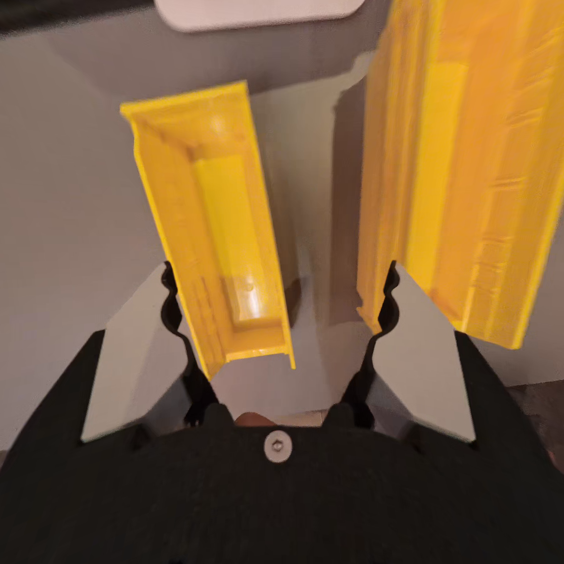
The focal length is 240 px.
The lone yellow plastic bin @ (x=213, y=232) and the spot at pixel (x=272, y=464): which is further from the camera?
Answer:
The lone yellow plastic bin @ (x=213, y=232).
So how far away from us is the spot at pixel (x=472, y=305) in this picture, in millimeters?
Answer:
Roughly 244 millimeters from the viewpoint.
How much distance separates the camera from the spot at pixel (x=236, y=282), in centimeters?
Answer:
That's 34.6 centimeters.
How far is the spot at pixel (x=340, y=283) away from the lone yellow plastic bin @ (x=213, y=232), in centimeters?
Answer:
About 19.5 centimeters.
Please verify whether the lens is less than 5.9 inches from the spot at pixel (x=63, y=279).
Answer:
nope
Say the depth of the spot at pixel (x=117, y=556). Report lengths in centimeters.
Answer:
About 3.7 centimeters from the camera.
